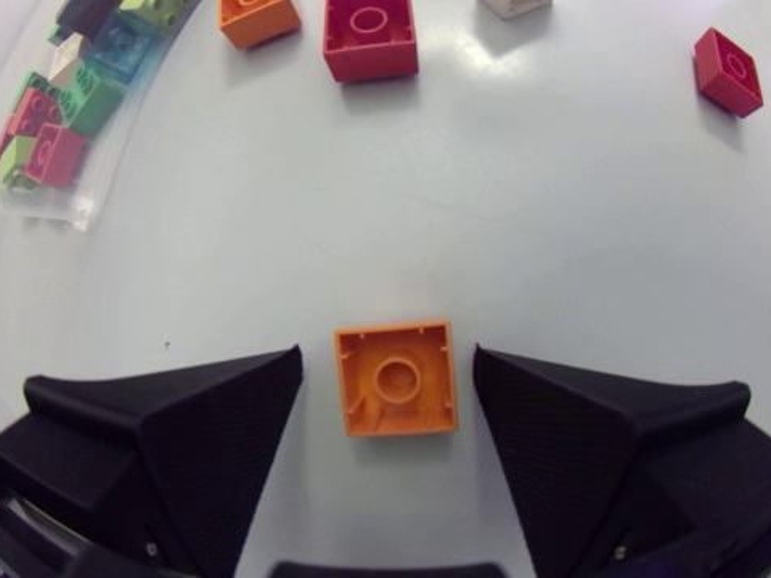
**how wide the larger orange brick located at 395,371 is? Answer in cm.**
3.2

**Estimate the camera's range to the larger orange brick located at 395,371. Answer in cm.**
10.2

